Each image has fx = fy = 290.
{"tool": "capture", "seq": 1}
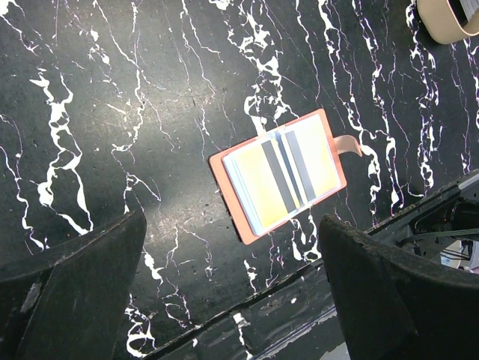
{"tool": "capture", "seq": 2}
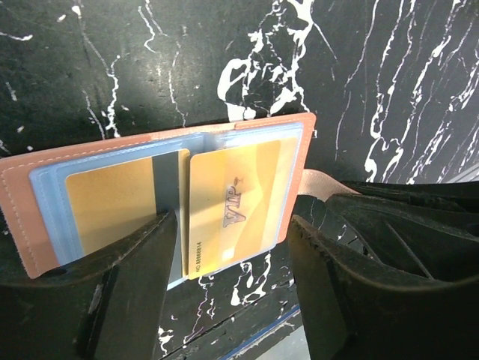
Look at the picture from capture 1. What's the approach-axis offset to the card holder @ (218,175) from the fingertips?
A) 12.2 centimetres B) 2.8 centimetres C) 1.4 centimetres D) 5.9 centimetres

A

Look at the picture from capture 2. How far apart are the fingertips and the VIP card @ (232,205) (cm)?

1.8 centimetres

